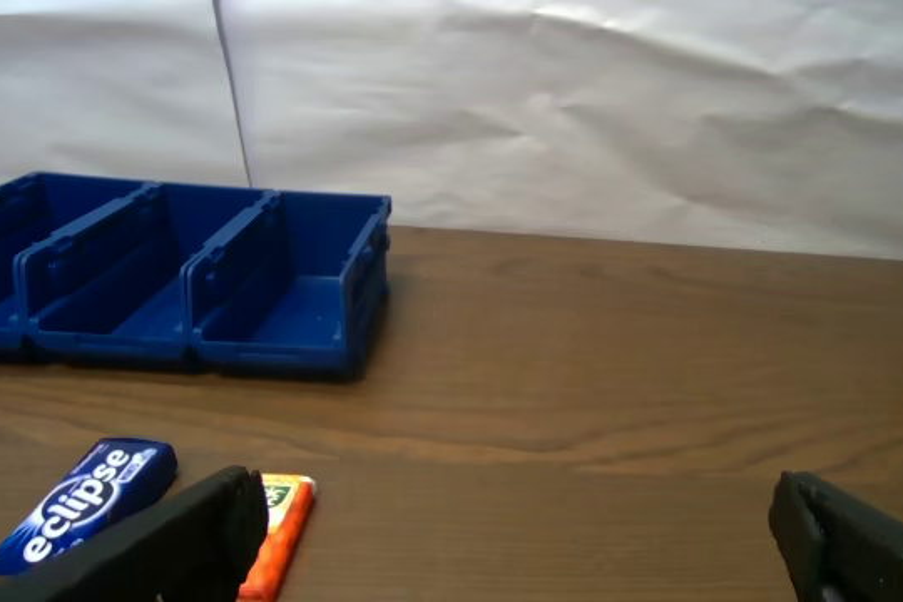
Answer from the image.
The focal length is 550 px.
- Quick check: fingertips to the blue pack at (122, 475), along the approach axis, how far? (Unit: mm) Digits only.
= 119
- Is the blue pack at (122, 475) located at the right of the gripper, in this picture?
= nope
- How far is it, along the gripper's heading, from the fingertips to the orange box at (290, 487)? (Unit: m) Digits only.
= 0.127
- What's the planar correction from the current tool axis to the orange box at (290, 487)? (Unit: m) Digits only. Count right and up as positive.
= [-0.123, -0.141]
